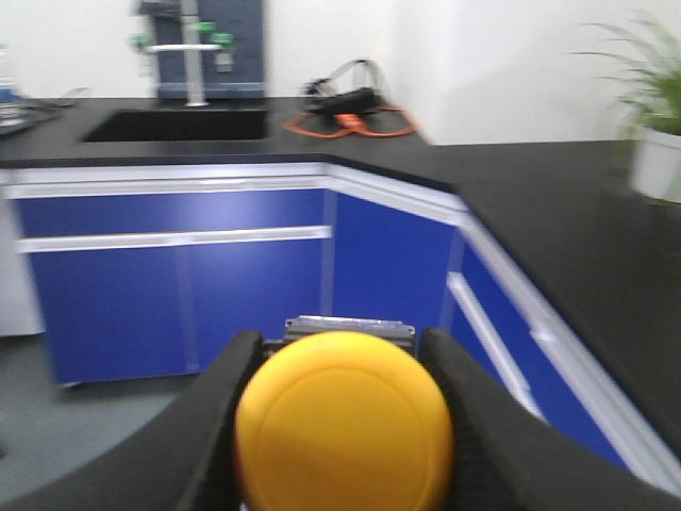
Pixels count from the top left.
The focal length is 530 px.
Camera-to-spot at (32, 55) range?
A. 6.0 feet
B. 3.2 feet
A
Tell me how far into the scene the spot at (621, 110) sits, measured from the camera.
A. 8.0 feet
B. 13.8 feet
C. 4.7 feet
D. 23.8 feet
C
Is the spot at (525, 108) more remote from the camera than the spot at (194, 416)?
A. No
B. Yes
B
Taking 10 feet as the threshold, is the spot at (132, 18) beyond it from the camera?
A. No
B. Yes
A
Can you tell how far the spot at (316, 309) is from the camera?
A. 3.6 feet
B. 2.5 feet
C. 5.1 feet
C
